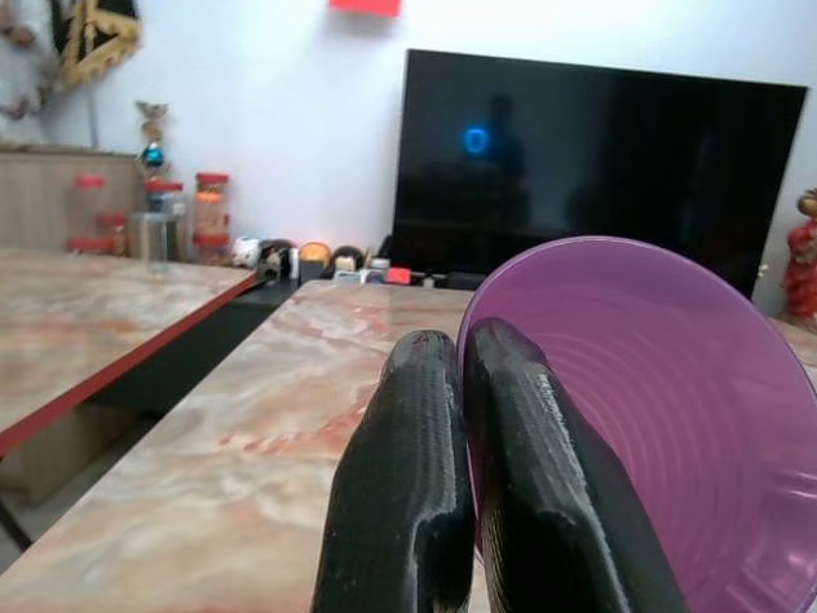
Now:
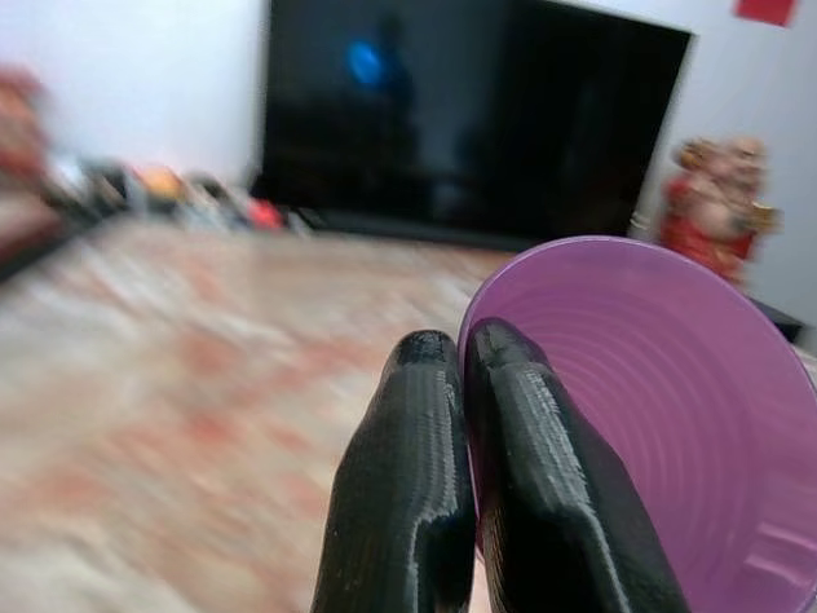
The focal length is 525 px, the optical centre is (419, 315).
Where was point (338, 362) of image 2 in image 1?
hidden
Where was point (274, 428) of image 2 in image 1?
hidden
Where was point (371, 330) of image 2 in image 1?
hidden
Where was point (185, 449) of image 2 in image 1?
hidden
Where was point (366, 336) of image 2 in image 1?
hidden
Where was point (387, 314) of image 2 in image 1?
hidden
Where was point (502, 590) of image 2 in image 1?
on the gripper
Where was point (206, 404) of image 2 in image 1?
hidden
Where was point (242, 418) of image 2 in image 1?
hidden
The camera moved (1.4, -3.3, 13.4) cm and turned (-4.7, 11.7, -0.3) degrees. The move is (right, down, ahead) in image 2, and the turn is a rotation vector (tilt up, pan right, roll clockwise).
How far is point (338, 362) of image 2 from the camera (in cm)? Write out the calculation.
In image 1: hidden, so can't triangulate
Depth by eye ≈ 48.1 cm
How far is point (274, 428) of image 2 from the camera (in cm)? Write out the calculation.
In image 1: hidden, so can't triangulate
Depth by eye ≈ 36.9 cm
